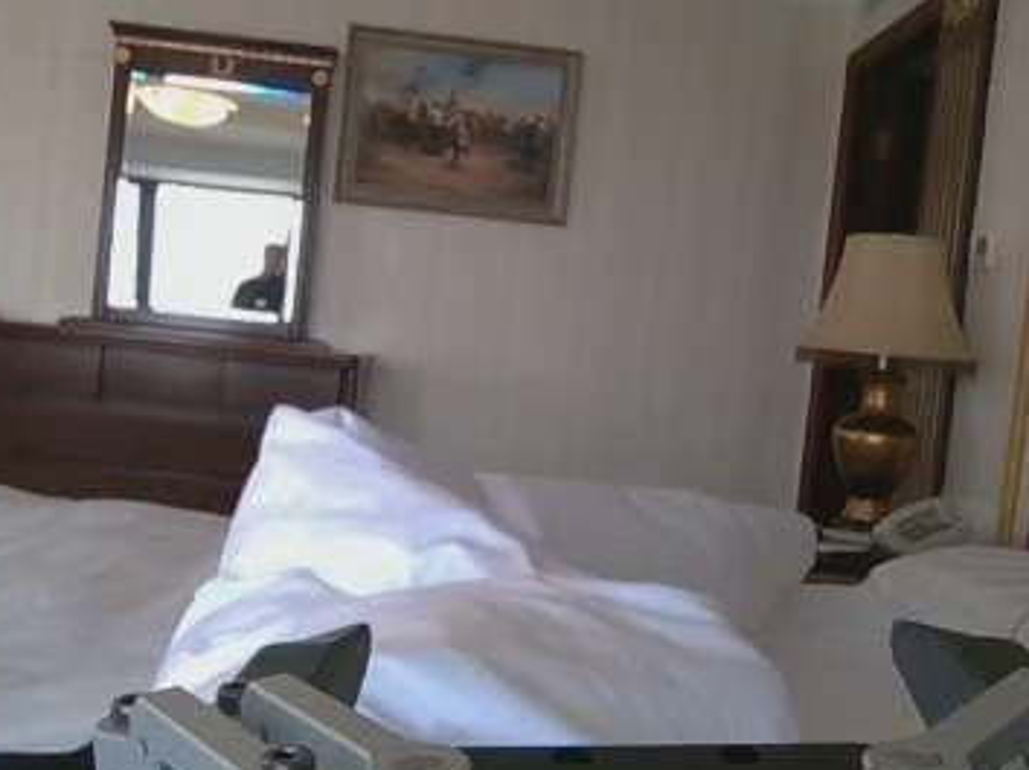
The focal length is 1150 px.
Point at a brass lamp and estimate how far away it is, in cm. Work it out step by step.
Location: (888, 309)
Edge pixels: (858, 237), (913, 466)
Span in pixels = √((913 − 858)² + (466 − 237)²) = 236 px
True span ≈ 56.2 cm
Distance = focal length × true span ÷ span in pixels = 1150 × 56.2 ÷ 236 = 273.9 cm
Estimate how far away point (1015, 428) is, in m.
2.521
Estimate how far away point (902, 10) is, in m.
3.528
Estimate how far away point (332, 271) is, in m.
3.878
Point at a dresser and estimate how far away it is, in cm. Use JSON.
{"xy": [106, 411], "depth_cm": 336.8}
